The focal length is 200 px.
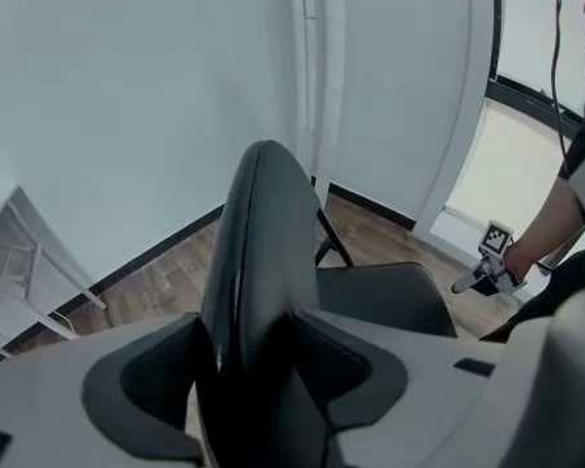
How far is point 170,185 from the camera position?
2.960ft

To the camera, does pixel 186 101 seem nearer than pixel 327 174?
Yes

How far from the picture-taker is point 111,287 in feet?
2.786

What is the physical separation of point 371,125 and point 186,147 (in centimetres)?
103.4

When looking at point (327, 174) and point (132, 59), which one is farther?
point (327, 174)

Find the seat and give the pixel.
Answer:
[377,295]

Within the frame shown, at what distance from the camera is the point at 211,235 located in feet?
3.877

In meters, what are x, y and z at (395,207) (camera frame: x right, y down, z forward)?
(0.667, -0.158, 1.239)

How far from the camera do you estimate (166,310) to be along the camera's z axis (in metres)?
0.821

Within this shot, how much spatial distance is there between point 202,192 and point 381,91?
1155mm

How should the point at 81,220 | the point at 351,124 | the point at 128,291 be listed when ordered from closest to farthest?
the point at 81,220 < the point at 128,291 < the point at 351,124

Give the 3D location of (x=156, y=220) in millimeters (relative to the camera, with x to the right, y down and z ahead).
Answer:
(-754, -65, 934)

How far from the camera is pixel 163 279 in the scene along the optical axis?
93.8cm

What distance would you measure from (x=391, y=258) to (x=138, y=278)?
1.464m

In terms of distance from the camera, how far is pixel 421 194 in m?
1.069

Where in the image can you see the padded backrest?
[261,239]

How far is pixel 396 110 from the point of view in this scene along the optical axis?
2.898ft

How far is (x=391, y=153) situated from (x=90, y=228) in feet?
5.414

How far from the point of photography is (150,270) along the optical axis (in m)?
0.966
